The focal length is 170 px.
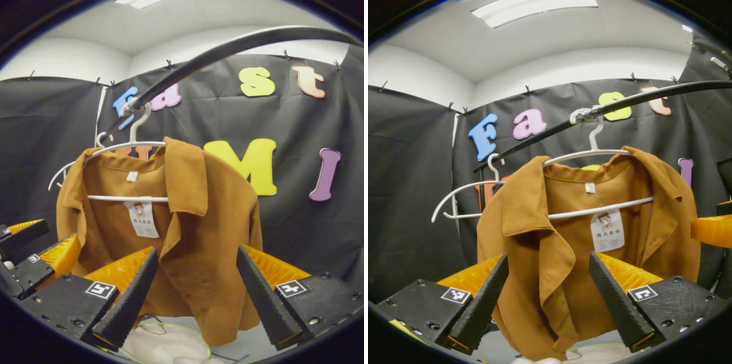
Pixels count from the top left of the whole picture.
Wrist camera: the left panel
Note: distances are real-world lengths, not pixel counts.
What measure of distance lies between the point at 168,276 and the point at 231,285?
109 mm

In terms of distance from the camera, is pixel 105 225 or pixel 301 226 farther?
pixel 301 226

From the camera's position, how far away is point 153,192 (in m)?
0.253

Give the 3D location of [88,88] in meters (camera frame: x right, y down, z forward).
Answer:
(-0.766, -0.838, 0.918)

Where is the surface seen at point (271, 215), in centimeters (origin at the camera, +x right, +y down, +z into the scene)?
(39.6, 17.2, 62.7)

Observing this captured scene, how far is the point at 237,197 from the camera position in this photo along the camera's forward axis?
208 mm

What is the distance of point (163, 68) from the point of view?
2.868ft

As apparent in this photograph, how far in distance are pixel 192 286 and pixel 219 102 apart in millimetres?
865

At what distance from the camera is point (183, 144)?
22.0 centimetres

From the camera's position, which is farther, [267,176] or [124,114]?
[267,176]

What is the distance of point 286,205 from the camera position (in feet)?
1.958

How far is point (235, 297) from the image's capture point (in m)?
0.191

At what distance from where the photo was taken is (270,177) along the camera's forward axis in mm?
622

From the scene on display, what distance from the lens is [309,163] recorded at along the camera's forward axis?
0.540m

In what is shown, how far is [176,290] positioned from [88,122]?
4.011 feet

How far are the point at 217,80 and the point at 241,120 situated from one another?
1.107ft
